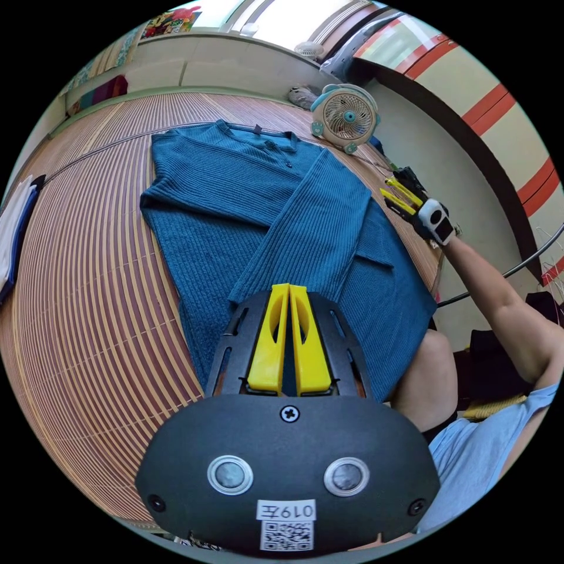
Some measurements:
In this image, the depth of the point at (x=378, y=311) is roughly 12.0 in.
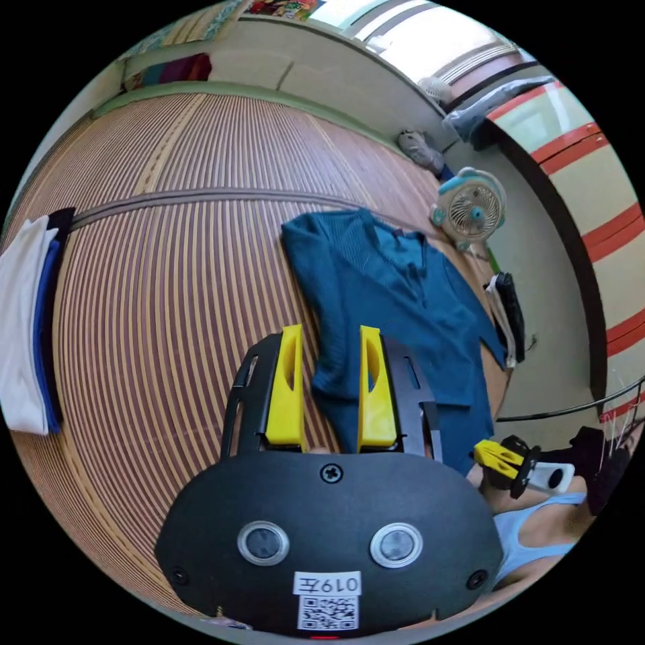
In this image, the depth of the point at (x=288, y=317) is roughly 9.3 in.
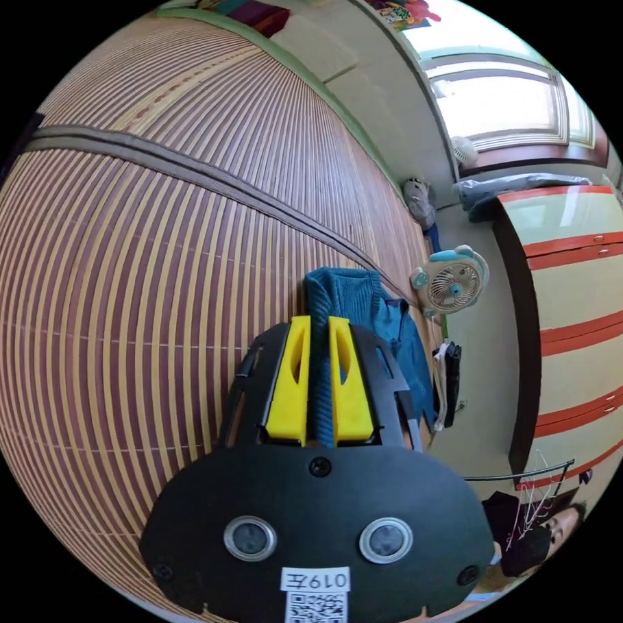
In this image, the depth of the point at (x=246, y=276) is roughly 7.0 in.
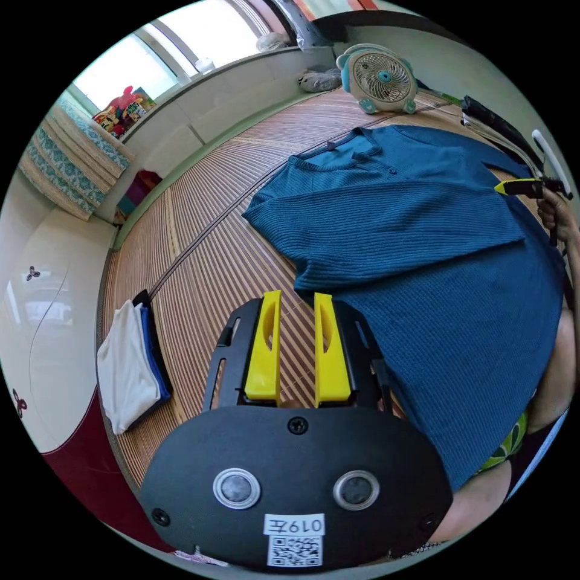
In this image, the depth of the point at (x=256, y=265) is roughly 11.8 in.
